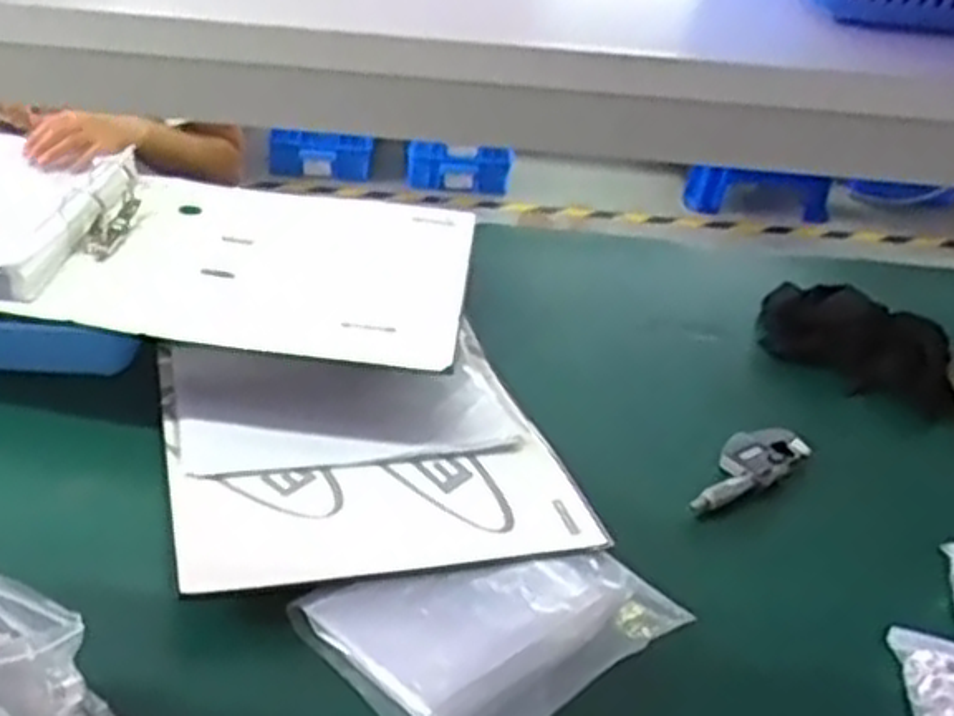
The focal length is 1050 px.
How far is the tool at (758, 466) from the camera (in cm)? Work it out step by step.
Edges: (689, 505), (811, 449)
Actual size across the line of sight: about 12.3 cm
Apparent size = sqrt((811 - 689)^2 + (505 - 449)^2) = 134 px
Distance = focal length * actual size / apparent size = 1050 * 12.3 / 134 = 96.4 cm
